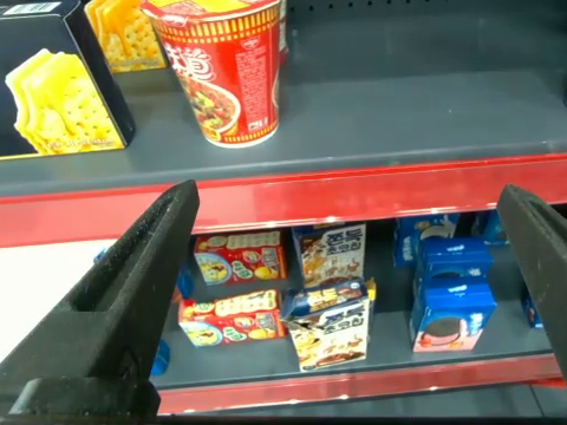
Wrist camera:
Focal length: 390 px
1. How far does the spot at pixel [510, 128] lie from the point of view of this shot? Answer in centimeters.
29.6 cm or so.
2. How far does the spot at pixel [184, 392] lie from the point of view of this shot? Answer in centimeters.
60.1 cm or so.
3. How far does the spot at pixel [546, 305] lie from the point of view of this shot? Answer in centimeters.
9.3 cm or so.
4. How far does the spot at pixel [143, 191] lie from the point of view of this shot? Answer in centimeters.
29.7 cm or so.
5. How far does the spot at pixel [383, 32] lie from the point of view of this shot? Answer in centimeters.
43.8 cm or so.
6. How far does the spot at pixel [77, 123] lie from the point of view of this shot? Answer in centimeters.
30.8 cm or so.
